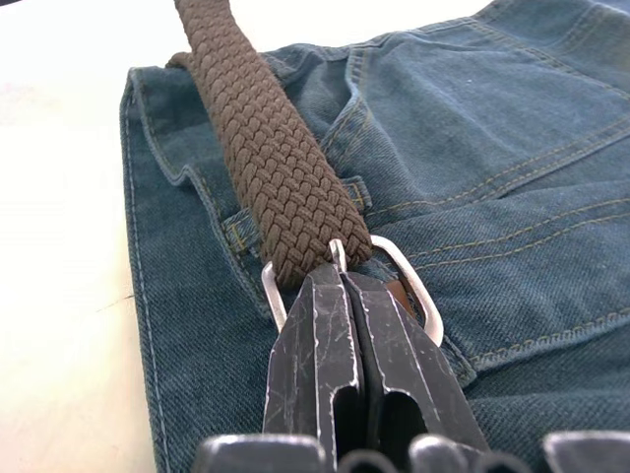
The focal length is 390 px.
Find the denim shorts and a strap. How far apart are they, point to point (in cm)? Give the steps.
Denim shorts: pixel (473, 133), depth ≈ 18.3 cm
Strap: pixel (300, 204), depth ≈ 11.3 cm
Offset in the image plane ≈ 8.9 cm
Depth offset = 18.3 − 11.3 = 7.0 cm
Total distance = √(offset in the image plane² + depth offset²) = √(8.9² + 7.0²) = 11.3 cm
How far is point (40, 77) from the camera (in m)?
0.225
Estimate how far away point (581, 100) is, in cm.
20.3
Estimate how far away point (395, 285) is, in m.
0.110
